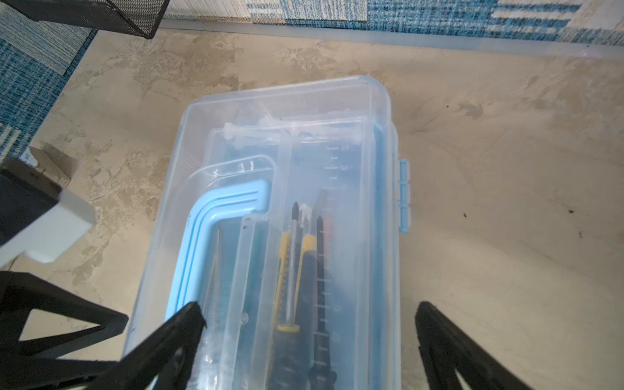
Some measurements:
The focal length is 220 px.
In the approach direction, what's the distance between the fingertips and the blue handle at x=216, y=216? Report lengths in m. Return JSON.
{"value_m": 0.069}
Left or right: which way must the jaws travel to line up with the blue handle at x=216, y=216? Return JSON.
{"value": "left"}
